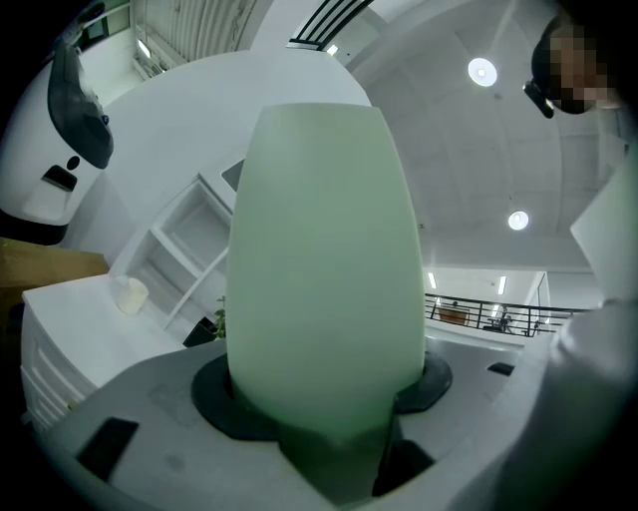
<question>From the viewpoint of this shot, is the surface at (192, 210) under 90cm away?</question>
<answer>Yes</answer>
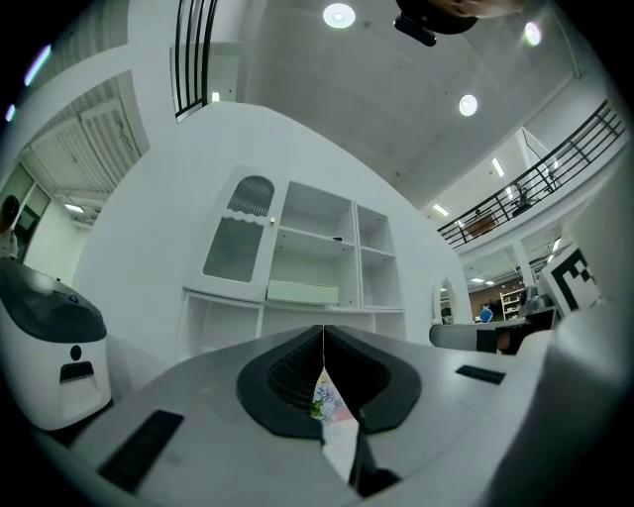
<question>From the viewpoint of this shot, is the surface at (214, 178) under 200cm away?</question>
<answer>Yes</answer>
